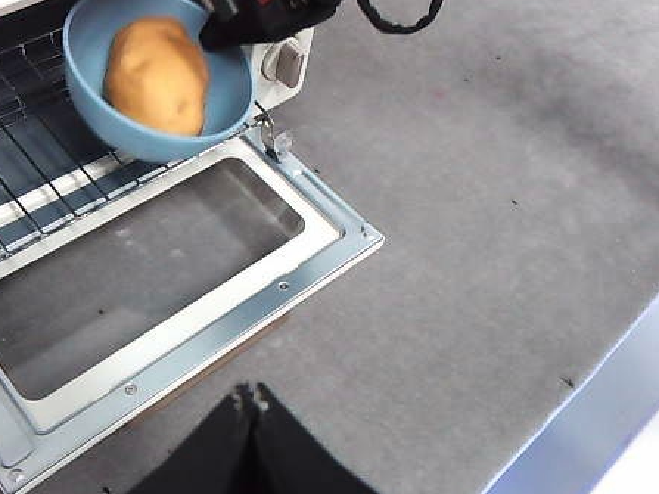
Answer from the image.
In the end effector's frame, what displacement reaches the blue bowl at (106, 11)?
A: 0.091 m right / 0.076 m up / 0.348 m forward B: 0.091 m right / 0.076 m down / 0.348 m forward C: 0.091 m left / 0.076 m down / 0.348 m forward D: 0.091 m left / 0.076 m up / 0.348 m forward
Answer: D
To center the oval tan-orange potato on the gripper's axis, what sideways and vertical motion is required?
A: 0.057 m left / 0.040 m down B: 0.057 m right / 0.040 m down C: 0.057 m left / 0.040 m up D: 0.057 m right / 0.040 m up
Answer: C
With 0.5 m more along my pointing direction, would I still be short of the oval tan-orange potato?
A: No B: Yes
Answer: A
